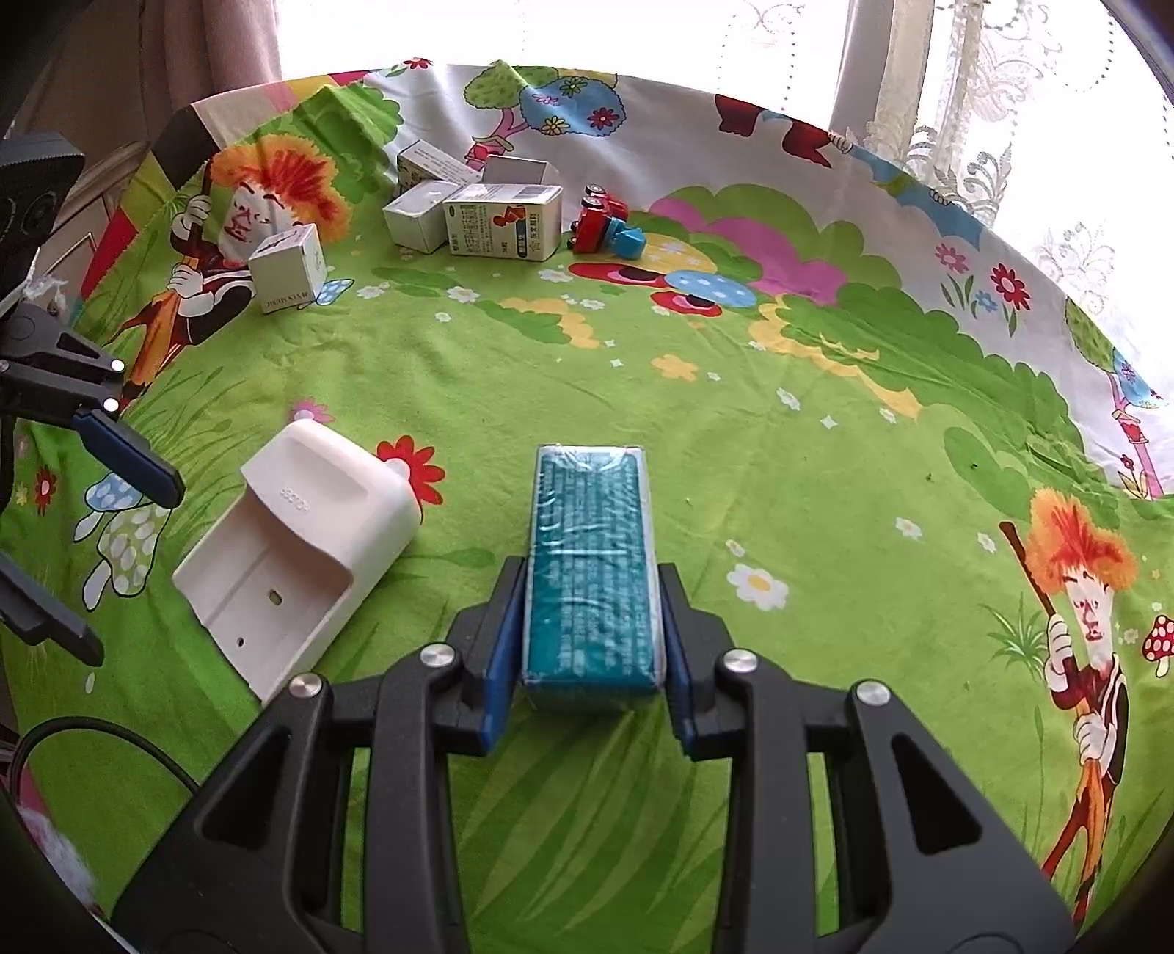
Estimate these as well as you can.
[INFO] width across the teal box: 30 mm
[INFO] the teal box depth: 101 mm
